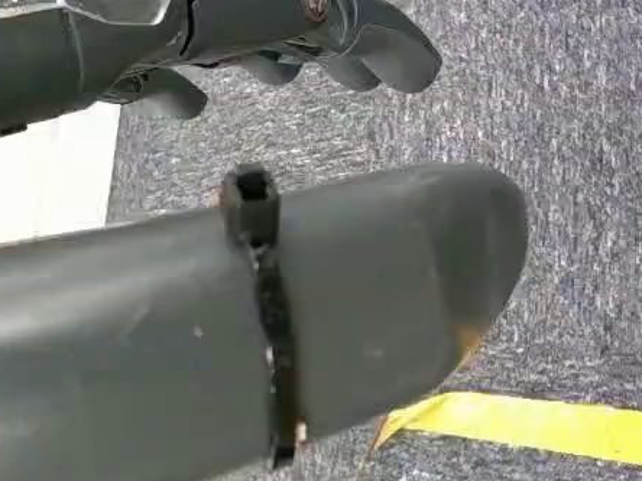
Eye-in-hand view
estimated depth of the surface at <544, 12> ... 605 mm
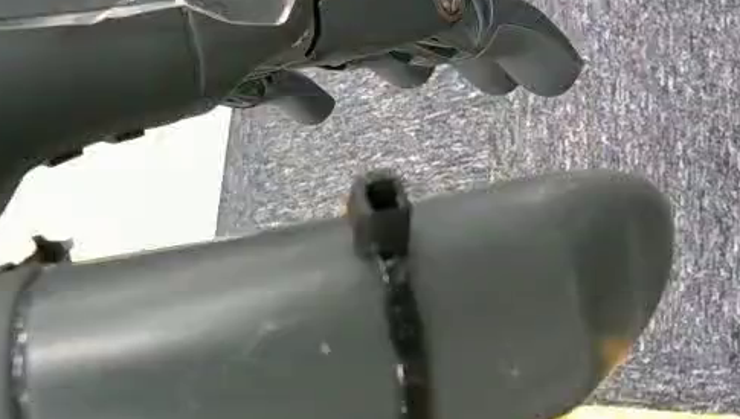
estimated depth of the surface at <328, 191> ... 900 mm
